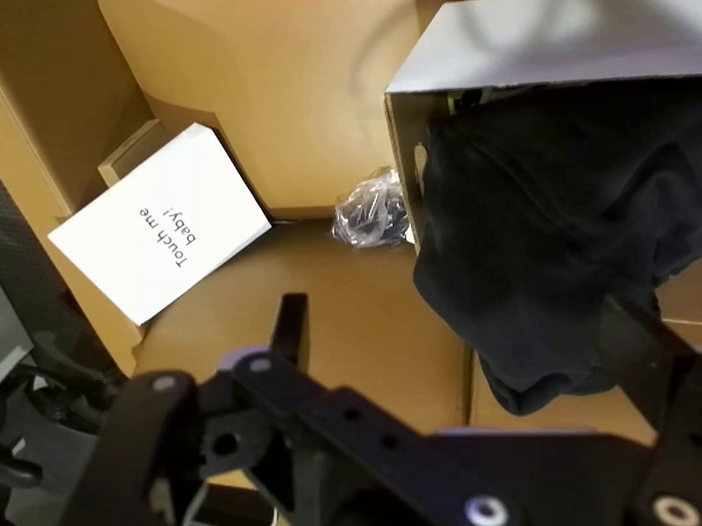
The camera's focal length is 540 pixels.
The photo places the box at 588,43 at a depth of 54.0 cm.
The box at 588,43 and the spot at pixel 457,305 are 30.3 cm apart.
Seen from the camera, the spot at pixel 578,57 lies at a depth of 52.2 cm.
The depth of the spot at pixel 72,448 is 155.6 cm.
